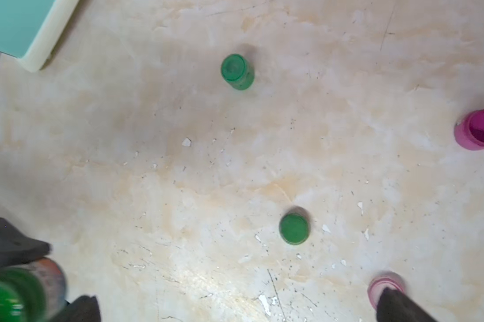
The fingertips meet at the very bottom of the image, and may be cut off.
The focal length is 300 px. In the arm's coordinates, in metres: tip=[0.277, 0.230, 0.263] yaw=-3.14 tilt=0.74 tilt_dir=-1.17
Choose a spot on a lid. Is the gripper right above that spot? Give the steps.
Lid: pixel (293, 222)
Spot straight below the gripper: (314, 238)
Gap right in the image ≈ -0.021 m
Gap up in the image ≈ 0.015 m
Image right, in the arm's axes = (cos(yaw), sin(yaw)) = (cos(-3.14), sin(-3.14)) = (-1.000, -0.002)
Image up, in the arm's axes = (-sin(yaw), cos(yaw)) = (0.002, -1.000)
Move = gap right × image right + gap up × image up = -0.021 × (-1.000, -0.002) + 0.015 × (0.002, -1.000) = (0.021, -0.015) m
Goal = tip + move = (0.277, 0.230) + (0.021, -0.015) = (0.298, 0.215) m
Distance to move = √(0.021² + (-0.015)²) = 0.026 m
Lined up (within 0.02 m)? 0.026 ≥ 0.02, so no
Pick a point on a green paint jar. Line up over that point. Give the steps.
Green paint jar: pixel (4, 307)
Spot straight below the gripper: (314, 238)
Gap right in the image ≈ -0.102 m
Gap up in the image ≈ -0.010 m
Image right, in the arm's axes = (cos(yaw), sin(yaw)) = (cos(-3.14), sin(-3.14)) = (-1.000, -0.002)
Image up, in the arm's axes = (-sin(yaw), cos(yaw)) = (0.002, -1.000)
Move = gap right × image right + gap up × image up = -0.102 × (-1.000, -0.002) + (-0.010) × (0.002, -1.000) = (0.102, 0.010) m
Goal = tip + move = (0.277, 0.230) + (0.102, 0.010) = (0.379, 0.240) m
Distance to move = √(0.102² + 0.010²) = 0.102 m
Already lined up (within 0.02 m)? 0.102 ≥ 0.02, so no
